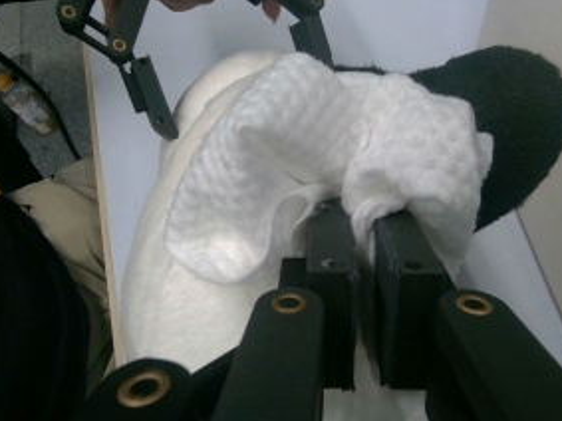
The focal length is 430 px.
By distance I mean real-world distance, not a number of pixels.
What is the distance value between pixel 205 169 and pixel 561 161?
0.191 metres

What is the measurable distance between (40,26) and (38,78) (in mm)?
242

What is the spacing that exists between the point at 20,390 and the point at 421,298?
0.375m

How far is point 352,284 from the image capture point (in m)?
0.076

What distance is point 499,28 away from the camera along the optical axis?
24.8 centimetres

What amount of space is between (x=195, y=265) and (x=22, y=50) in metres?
1.665

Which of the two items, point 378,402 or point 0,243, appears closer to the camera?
point 378,402

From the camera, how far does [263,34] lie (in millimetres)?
387

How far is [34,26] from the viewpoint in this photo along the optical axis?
149.9cm

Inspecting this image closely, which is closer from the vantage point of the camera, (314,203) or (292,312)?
(292,312)

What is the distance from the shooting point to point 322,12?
38.6 centimetres

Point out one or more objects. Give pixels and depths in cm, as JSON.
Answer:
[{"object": "black ear", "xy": [519, 114], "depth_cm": 12.0}, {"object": "crumpled white wipe", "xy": [290, 153], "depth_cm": 9.5}]

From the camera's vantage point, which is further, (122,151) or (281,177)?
(122,151)

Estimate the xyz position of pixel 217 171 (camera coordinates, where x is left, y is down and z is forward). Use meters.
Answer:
(0.014, -0.009, 0.096)

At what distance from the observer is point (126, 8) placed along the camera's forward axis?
0.652 feet

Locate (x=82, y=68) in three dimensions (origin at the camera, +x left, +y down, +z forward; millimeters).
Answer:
(612, -441, 1373)

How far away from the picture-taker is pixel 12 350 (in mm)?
353

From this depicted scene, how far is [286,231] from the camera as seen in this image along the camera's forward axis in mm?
104
